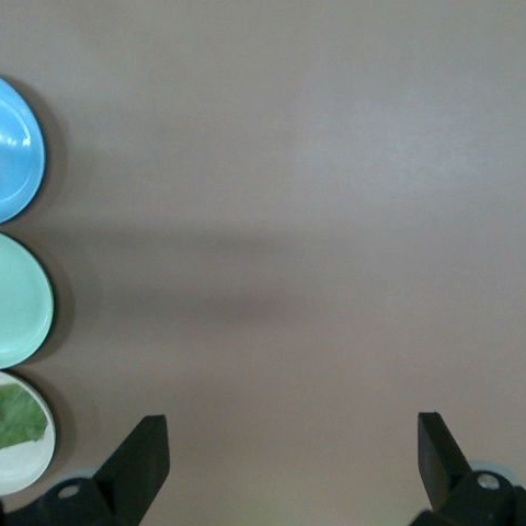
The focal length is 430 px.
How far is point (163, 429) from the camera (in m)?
0.147
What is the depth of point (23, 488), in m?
0.617
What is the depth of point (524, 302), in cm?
57.7
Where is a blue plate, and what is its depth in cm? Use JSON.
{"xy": [7, 145], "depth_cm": 53.1}
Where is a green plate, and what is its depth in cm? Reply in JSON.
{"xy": [11, 306], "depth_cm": 58.3}
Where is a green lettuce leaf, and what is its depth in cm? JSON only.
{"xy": [4, 413], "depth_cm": 60.0}
